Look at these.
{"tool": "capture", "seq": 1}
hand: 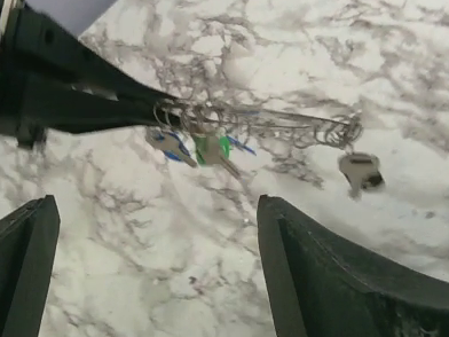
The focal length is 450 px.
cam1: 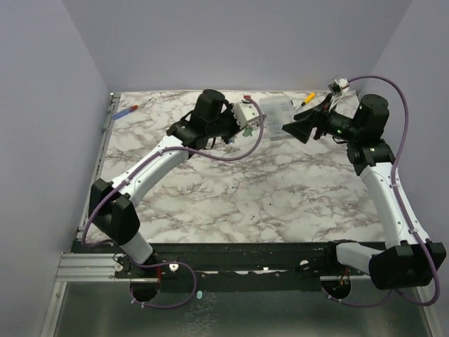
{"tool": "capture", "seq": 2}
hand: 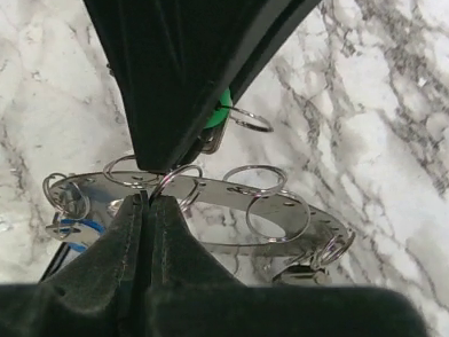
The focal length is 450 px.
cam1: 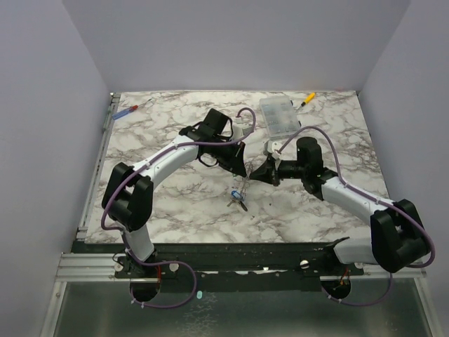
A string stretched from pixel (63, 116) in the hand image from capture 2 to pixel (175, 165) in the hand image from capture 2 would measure 0.189 metres.
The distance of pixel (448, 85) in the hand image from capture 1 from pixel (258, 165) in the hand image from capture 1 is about 0.219 metres.
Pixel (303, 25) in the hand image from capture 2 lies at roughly 0.362 metres from the camera.
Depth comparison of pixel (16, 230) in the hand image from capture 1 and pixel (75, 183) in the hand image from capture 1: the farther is pixel (75, 183) in the hand image from capture 1.
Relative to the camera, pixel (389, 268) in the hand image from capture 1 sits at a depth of 0.088 metres.
